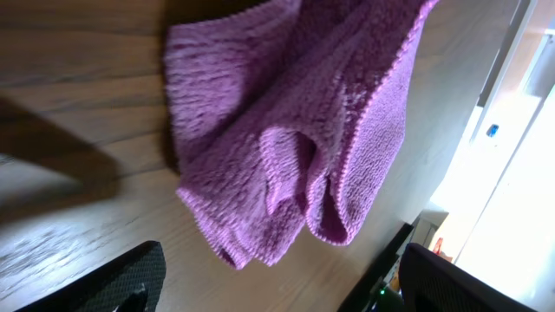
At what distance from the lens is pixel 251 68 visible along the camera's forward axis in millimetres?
111

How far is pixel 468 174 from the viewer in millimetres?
3455

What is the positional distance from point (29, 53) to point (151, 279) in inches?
2.76

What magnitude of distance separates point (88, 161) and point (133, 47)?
3.9 centimetres

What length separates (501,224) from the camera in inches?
133.73

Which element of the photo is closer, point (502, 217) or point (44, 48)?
point (44, 48)

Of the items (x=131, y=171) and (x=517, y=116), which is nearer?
(x=131, y=171)

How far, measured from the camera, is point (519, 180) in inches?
125.22

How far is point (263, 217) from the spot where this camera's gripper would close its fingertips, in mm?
33

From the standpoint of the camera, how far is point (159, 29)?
0.292 ft

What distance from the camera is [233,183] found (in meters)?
0.101

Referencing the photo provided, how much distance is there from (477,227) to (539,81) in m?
1.831

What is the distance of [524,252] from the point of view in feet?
10.864

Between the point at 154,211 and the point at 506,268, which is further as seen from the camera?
the point at 506,268

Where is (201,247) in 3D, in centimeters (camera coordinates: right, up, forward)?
(-4.1, -4.7, 14.6)

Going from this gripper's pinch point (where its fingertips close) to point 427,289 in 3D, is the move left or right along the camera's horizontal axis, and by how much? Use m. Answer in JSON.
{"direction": "right", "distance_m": 0.042}

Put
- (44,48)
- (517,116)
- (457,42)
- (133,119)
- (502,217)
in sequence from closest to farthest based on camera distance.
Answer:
(44,48), (133,119), (457,42), (517,116), (502,217)

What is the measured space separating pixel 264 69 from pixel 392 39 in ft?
0.162

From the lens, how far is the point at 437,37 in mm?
303

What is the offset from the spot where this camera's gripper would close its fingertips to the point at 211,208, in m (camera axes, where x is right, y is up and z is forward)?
(-0.024, 0.015, 0.006)

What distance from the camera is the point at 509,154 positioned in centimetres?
315.8

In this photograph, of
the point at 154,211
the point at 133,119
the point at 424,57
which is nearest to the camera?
the point at 133,119

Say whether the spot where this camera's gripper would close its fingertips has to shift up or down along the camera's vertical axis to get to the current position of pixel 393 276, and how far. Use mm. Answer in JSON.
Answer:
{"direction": "down", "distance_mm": 200}

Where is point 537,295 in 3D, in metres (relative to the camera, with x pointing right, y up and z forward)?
(3.030, -1.643, 3.294)

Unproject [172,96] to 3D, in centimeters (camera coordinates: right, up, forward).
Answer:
(-3.8, 2.1, 9.9)

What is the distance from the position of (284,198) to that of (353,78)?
0.215 feet

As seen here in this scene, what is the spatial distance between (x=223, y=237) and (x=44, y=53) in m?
0.087
